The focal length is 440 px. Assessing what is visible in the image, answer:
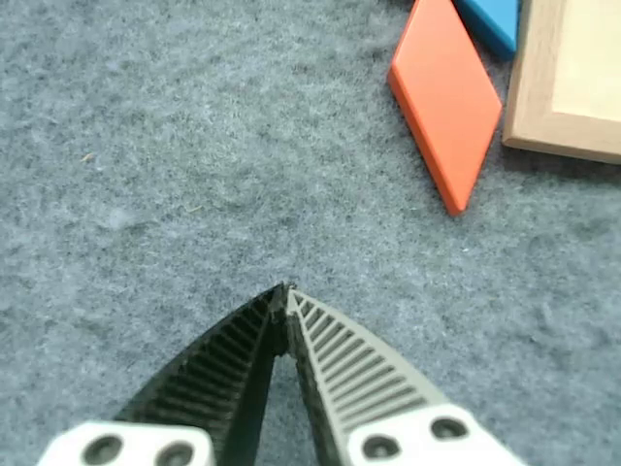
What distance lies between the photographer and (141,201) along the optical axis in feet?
0.458

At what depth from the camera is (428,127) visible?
12.7cm

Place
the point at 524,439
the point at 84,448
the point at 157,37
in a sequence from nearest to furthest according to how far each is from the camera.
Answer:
the point at 84,448, the point at 524,439, the point at 157,37

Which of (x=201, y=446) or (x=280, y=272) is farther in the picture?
(x=280, y=272)

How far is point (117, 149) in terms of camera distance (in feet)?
0.466

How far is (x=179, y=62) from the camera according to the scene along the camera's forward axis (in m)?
0.143

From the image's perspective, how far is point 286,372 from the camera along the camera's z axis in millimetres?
132

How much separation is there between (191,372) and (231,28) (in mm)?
109

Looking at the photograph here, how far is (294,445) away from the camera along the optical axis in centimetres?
13.0

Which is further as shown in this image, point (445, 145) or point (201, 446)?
point (445, 145)

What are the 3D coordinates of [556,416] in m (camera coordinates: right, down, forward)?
(0.070, 0.052, 0.124)

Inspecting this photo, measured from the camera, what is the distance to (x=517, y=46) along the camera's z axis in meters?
0.131

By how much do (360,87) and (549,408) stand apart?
10.9 centimetres

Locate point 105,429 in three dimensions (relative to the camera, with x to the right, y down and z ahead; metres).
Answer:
(-0.034, 0.033, 0.073)

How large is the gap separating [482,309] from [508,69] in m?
0.074

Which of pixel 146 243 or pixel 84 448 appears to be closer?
pixel 84 448

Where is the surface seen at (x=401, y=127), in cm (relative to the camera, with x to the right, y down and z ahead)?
(2.8, -3.3, 13.6)

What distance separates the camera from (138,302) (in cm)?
13.7

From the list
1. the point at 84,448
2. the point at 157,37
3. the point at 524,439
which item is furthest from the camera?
the point at 157,37

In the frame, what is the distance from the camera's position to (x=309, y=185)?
13.6 cm

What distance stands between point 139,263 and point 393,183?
3.28 inches

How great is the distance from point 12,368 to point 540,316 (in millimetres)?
164

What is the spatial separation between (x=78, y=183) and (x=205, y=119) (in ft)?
0.152
